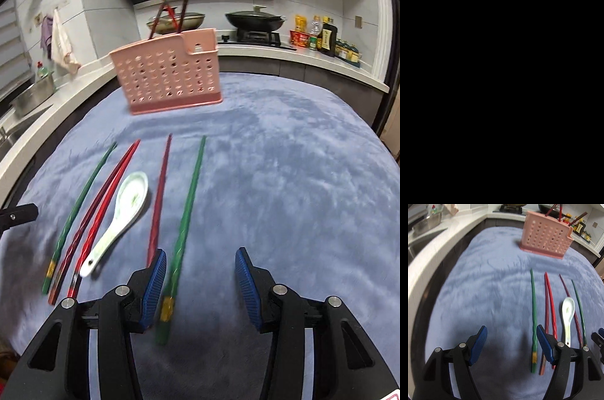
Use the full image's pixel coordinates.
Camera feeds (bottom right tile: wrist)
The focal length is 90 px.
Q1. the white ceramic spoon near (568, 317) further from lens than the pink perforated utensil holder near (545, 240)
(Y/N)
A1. N.

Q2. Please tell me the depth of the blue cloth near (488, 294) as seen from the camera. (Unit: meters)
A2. About 0.182 m.

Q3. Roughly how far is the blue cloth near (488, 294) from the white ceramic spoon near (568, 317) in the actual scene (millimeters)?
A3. About 182 mm.

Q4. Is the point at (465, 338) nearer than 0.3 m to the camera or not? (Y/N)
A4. Y.

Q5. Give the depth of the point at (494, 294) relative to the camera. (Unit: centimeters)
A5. About 18.4 cm.

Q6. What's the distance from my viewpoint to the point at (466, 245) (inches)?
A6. About 14.5 in.

